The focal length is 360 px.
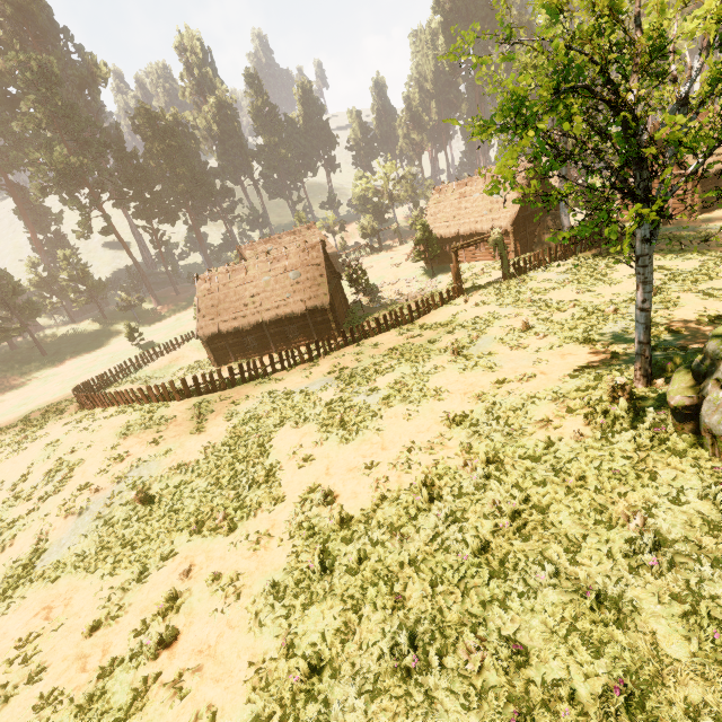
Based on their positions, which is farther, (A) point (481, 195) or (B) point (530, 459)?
(A) point (481, 195)

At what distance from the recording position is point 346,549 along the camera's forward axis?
9008 millimetres

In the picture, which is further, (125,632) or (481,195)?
(481,195)

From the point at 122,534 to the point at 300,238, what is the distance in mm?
46355

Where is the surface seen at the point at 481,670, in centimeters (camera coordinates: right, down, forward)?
(181, 468, 545)

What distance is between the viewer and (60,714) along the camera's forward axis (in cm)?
771

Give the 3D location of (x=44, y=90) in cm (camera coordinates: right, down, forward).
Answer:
(-4243, -3623, 4841)

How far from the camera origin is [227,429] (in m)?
17.4

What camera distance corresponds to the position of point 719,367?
22.1 ft

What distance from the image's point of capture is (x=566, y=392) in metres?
11.2

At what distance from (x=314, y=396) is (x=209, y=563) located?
28.6 ft

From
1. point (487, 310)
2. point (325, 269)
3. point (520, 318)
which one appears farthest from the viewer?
point (325, 269)

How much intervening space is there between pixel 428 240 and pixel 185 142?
52139 millimetres

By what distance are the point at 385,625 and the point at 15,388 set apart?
5430 centimetres

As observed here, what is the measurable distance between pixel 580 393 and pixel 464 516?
5576 mm

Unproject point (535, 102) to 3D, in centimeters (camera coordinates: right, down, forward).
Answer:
(448, -665, 927)

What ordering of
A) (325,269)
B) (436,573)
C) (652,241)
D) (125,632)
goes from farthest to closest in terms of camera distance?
(325,269), (125,632), (652,241), (436,573)

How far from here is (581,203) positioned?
8.76 meters

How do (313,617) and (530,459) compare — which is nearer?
(313,617)

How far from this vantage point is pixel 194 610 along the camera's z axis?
9.15 meters

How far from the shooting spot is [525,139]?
18.0 ft

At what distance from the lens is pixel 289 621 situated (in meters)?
7.82

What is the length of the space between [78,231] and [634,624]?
6693 cm
